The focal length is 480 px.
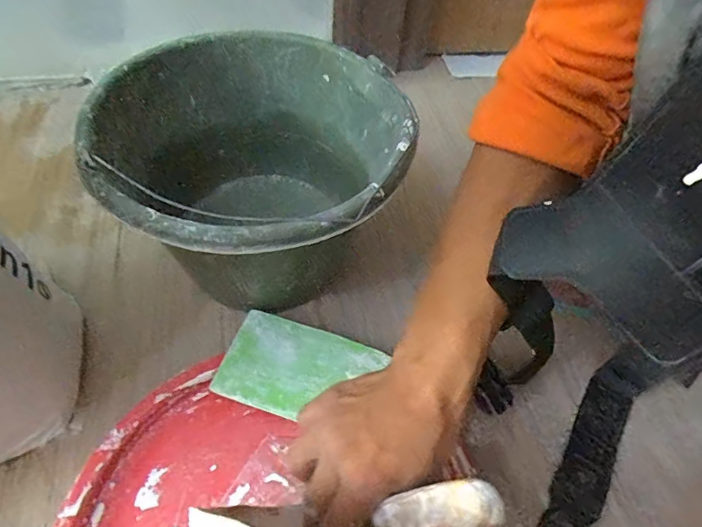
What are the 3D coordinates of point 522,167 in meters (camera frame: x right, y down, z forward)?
(0.105, -0.059, 0.292)

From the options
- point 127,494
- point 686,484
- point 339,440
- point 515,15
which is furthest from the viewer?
point 515,15

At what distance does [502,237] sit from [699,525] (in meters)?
0.294

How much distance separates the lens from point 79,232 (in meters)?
0.486

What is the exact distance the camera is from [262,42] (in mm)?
434

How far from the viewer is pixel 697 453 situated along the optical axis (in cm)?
39.9

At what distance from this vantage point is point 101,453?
350mm

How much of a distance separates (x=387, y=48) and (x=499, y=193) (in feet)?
1.532

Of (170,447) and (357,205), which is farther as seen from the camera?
(170,447)

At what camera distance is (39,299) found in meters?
0.352

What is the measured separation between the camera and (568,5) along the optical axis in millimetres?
270

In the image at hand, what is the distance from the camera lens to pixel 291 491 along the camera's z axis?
357 mm

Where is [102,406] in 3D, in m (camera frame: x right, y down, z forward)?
(-0.207, 0.120, 0.399)

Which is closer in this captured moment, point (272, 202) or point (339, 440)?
point (339, 440)

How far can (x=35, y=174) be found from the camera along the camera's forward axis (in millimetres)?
559

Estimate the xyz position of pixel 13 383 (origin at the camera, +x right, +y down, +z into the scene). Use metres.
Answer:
(-0.247, 0.088, 0.349)

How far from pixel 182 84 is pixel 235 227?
212 millimetres

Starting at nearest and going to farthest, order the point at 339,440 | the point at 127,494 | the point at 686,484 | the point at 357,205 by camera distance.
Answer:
1. the point at 339,440
2. the point at 357,205
3. the point at 127,494
4. the point at 686,484

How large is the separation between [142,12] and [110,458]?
0.548 m

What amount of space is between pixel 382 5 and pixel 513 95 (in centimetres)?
42.1

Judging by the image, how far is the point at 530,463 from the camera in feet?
1.262

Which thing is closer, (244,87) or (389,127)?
(389,127)

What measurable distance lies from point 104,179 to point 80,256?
18.7 cm
